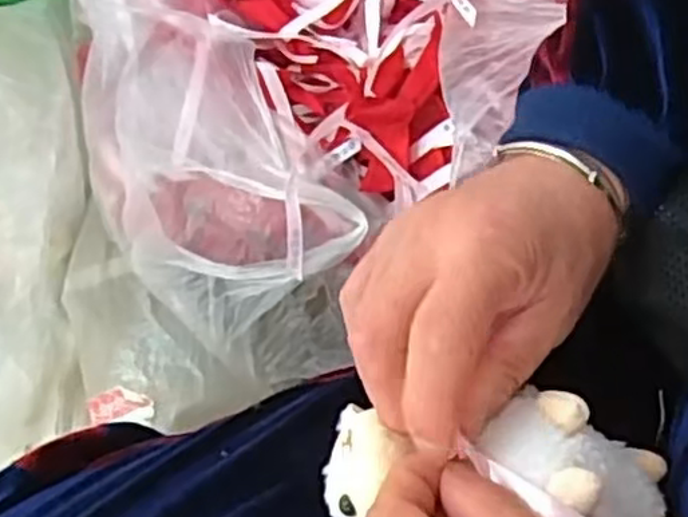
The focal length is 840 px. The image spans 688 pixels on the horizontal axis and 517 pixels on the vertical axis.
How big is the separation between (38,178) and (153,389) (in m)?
0.157

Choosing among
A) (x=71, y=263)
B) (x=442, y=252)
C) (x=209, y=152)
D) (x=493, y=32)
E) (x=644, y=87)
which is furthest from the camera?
(x=71, y=263)

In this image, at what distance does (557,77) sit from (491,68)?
18.0 centimetres

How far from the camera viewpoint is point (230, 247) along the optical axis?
57.9 cm

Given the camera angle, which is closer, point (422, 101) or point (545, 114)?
point (545, 114)

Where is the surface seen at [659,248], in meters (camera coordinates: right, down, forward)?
(0.129, -0.004, 0.333)

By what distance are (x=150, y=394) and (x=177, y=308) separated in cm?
5.9

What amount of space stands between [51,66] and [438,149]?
306mm

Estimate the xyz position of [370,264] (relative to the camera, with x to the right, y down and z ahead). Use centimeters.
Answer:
(1.1, 0.2, 33.1)

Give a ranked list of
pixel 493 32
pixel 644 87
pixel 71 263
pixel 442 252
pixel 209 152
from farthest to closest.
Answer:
pixel 71 263 > pixel 209 152 > pixel 493 32 > pixel 644 87 > pixel 442 252

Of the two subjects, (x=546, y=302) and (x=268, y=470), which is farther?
(x=268, y=470)

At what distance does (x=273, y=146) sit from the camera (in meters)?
0.566

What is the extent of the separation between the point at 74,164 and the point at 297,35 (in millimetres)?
206

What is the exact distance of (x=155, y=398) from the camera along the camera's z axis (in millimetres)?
581

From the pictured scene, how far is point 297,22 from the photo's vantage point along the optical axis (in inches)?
23.73

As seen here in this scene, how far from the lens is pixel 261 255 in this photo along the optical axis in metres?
0.576

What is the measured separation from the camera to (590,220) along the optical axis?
31.0 cm

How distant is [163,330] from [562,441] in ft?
1.211

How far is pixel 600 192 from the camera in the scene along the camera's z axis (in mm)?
320

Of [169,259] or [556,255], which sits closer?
[556,255]

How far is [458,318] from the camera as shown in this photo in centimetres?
26.6

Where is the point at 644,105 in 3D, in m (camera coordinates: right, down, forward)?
(0.119, -0.060, 0.319)

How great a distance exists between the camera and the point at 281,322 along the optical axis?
1.902 feet
